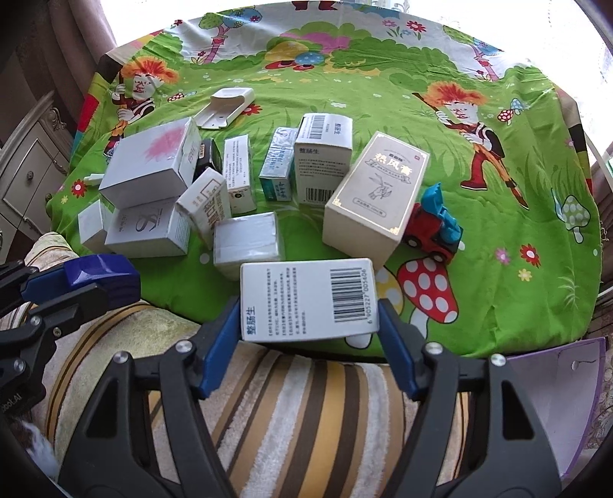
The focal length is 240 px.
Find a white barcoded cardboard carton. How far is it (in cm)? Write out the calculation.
Location: (328, 298)
Edge pixels: (307, 261), (310, 340)
Apparent size = √((310 - 307)² + (340 - 261)²) = 79 px
Actual size ≈ 3.8 cm
Depth = focal length × actual size / apparent size = 240 × 3.8 / 79 = 11.5 cm
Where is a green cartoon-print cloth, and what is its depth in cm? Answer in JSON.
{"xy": [273, 51], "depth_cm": 37.0}
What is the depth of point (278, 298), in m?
0.108
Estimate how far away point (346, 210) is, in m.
0.144
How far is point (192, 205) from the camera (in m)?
0.119
